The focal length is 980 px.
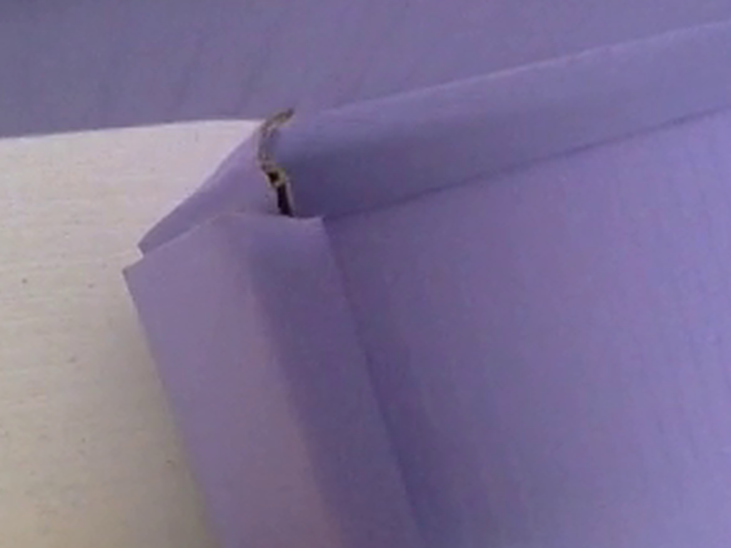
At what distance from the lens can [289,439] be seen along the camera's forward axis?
7.0cm

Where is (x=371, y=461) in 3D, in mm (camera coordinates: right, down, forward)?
(1, 13, 68)

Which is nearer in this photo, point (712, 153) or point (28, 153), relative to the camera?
point (28, 153)

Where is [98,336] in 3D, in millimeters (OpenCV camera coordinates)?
(-29, 7, 110)

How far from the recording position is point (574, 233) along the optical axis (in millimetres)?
132

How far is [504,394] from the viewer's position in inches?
5.05

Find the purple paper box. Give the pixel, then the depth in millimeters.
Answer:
(672, 421), 139 millimeters

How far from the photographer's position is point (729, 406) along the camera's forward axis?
0.142 meters

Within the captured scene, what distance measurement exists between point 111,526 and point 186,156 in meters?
0.042

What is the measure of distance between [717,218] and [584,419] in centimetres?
3.6

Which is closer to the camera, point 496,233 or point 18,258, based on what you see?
point 18,258

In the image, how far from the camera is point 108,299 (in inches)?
4.34

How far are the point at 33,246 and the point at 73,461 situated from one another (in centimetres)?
2.4

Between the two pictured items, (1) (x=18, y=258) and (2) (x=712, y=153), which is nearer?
(1) (x=18, y=258)

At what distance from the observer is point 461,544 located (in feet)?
0.415

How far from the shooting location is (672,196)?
0.138 meters

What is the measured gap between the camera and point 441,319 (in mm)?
125

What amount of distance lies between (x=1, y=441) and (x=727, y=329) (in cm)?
9.9
